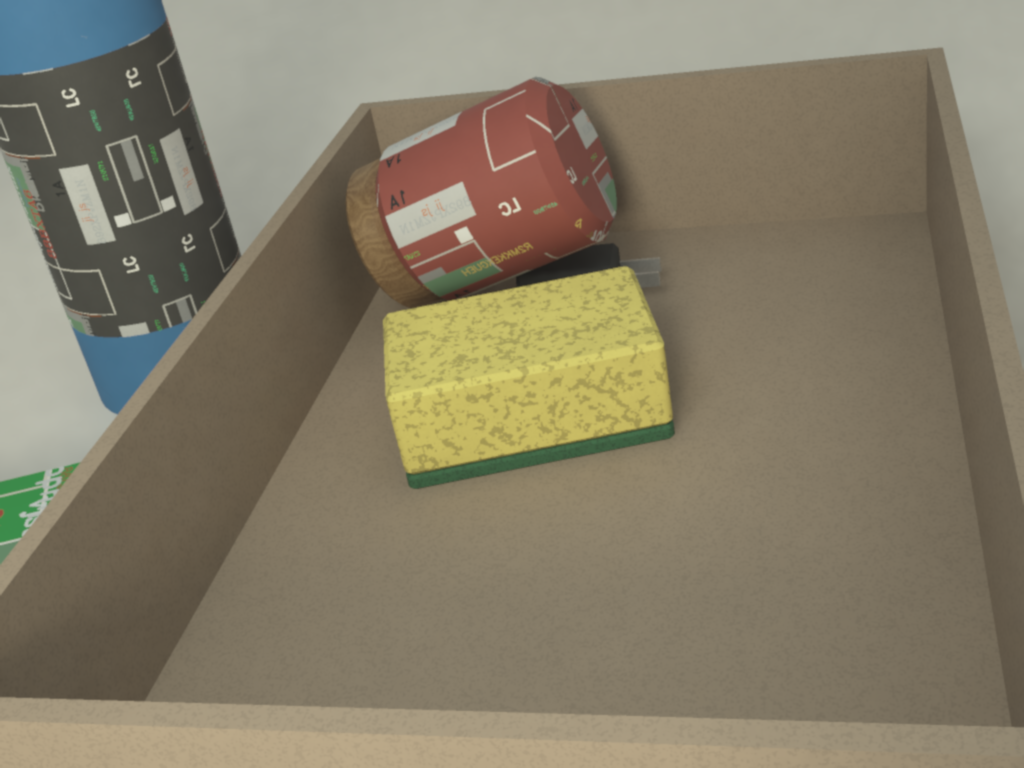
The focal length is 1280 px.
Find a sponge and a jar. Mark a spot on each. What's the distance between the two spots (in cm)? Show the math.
Sponge: at (525, 377), depth: about 43.7 cm
Jar: at (482, 196), depth: about 49.5 cm
Gap across the image: about 7.2 cm
Depth gap = 49.5 - 43.7 = 5.8 cm
Distance = sqrt(gap across the image^2 + depth gap^2) = sqrt(7.2^2 + 5.8^2) = 9.2 cm
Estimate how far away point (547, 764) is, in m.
0.26
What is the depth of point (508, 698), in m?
0.36
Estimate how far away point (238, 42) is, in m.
1.01
